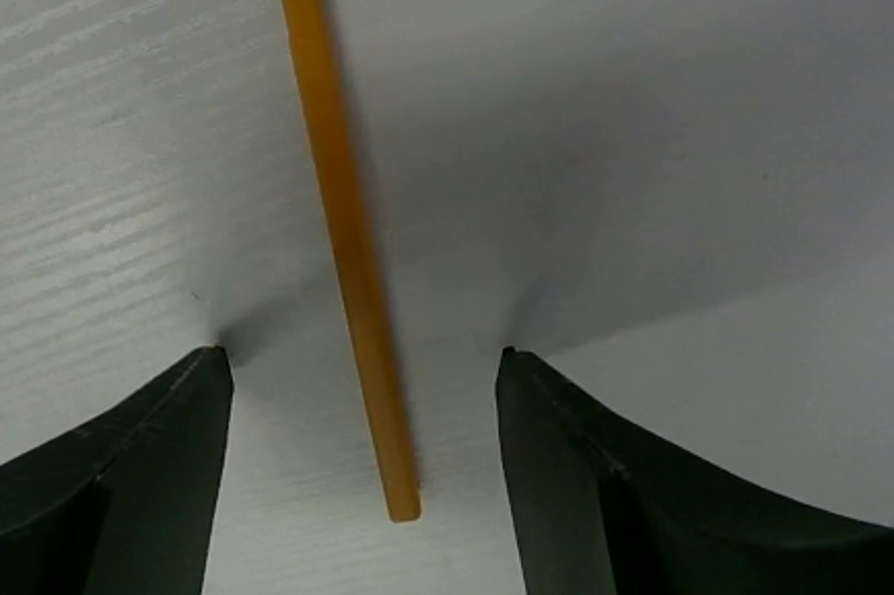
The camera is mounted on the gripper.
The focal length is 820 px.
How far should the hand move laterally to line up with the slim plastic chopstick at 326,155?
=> It's 0.005 m left.
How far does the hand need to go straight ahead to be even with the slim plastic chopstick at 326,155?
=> Close to 0.013 m.
